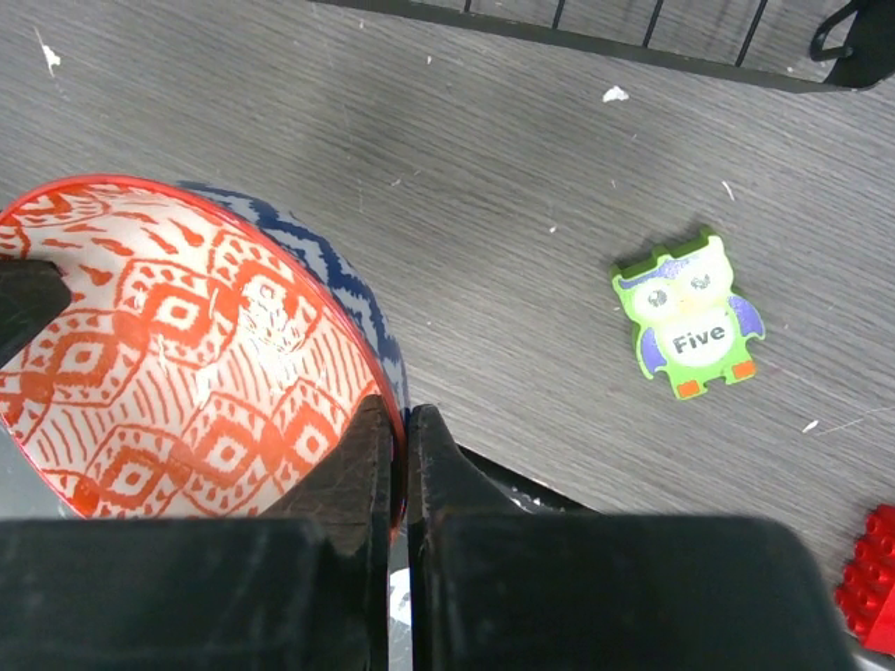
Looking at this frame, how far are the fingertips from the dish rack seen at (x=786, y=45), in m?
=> Close to 0.224 meters.
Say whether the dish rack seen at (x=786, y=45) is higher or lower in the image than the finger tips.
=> In the image, the dish rack seen at (x=786, y=45) appears higher than the finger tips.
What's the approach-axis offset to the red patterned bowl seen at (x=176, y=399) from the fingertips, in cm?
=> Looks like 1.4 centimeters.
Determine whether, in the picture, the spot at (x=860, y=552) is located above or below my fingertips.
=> The spot at (x=860, y=552) appears below the fingertips in the picture.
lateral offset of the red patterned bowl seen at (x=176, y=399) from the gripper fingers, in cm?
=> My estimate is 6.3 centimeters to the left.
